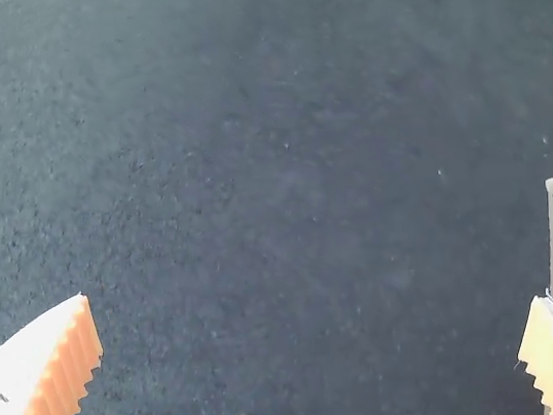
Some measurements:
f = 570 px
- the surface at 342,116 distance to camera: 34.6 centimeters.
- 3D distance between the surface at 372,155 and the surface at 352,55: 7.7 centimeters.
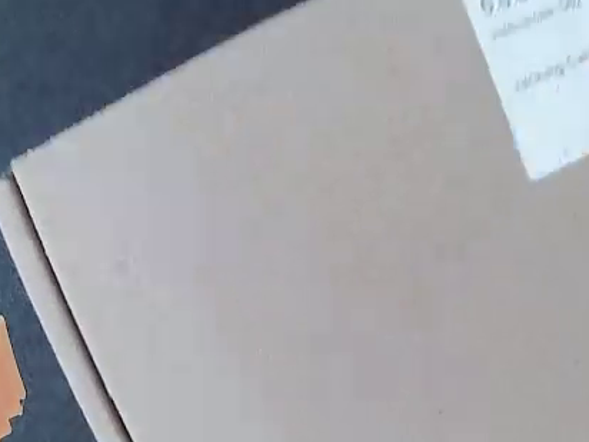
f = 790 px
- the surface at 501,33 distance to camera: 14.4 centimeters.
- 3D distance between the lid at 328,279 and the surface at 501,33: 5.8 centimeters.
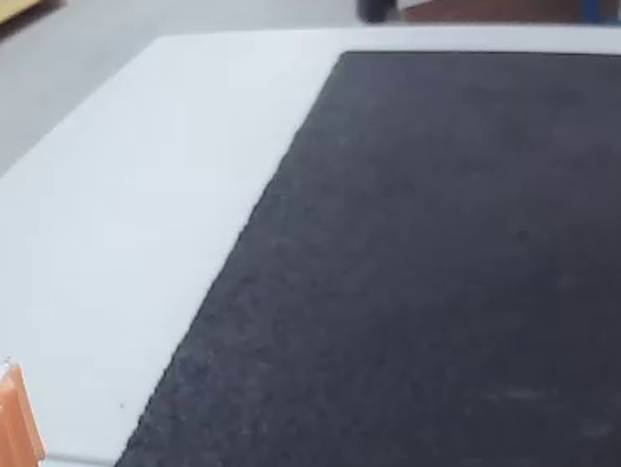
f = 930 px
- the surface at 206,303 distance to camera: 53.6 centimeters.
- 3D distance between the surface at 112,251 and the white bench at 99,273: 2.8 centimeters.
